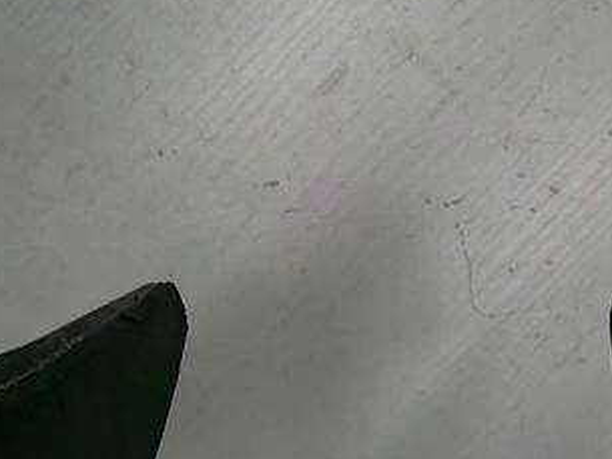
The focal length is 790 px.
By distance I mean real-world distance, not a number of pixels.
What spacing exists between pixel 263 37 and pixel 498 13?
0.241 feet

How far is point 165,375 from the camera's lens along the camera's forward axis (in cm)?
14.8

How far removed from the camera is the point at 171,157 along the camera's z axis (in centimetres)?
24.6

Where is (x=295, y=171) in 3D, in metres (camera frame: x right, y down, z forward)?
(-0.002, -0.018, 0.246)

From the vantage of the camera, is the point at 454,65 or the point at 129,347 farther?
the point at 454,65

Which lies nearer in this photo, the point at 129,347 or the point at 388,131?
the point at 129,347

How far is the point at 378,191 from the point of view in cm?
24.6

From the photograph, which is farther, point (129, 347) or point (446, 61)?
point (446, 61)

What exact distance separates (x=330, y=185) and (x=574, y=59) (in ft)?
0.290

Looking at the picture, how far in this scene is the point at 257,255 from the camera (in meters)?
0.248

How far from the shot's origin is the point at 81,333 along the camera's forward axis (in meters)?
0.122

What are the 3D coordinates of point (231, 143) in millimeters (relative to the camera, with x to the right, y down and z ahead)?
(-22, -26, 245)

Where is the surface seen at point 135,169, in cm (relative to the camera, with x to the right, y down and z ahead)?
(-5.0, -1.8, 24.6)

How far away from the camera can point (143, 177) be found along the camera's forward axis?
24.6cm

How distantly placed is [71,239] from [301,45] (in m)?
0.091

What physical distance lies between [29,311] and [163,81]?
80mm

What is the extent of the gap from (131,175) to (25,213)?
0.033 m

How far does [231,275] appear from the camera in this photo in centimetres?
24.9

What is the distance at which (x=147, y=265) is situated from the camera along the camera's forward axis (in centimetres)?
24.8

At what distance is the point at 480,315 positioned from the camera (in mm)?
250

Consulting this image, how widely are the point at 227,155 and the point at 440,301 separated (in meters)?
0.081
